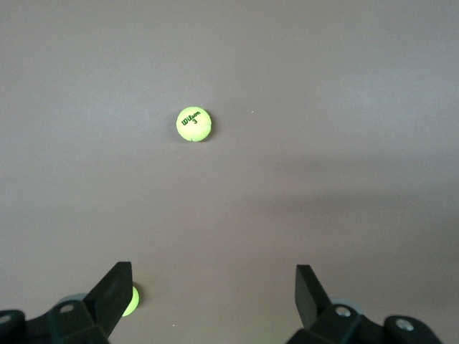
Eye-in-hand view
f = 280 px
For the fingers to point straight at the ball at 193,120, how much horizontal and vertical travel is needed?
6.2 cm left and 13.4 cm up to line up with the ball at 193,120.
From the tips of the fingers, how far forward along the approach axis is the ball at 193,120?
Approx. 37.5 cm.
